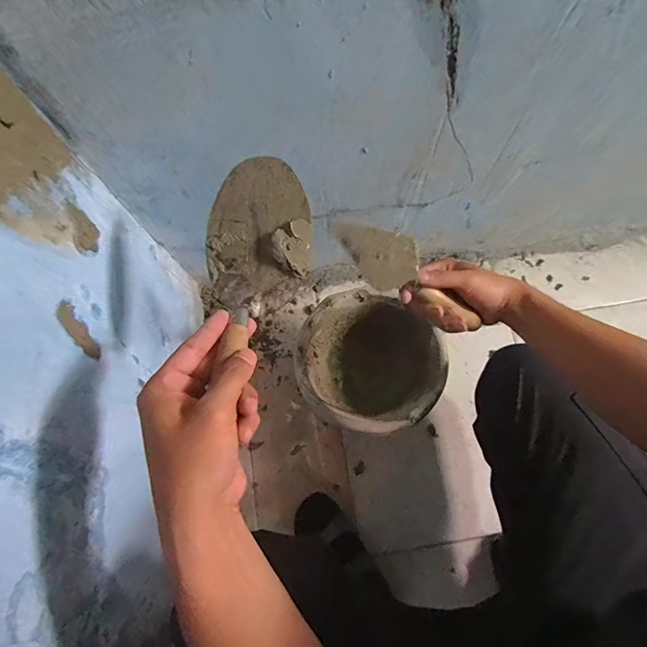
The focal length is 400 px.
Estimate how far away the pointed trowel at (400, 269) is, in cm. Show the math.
Edge pixels: (331, 224), (481, 325)
Real span ≈ 20.3 cm
Apparent span = √((481 − 331)² + (325 − 224)²) = 181 px
Distance = focal length × real span / apparent span = 400 × 20.3 / 181 = 44.9 cm
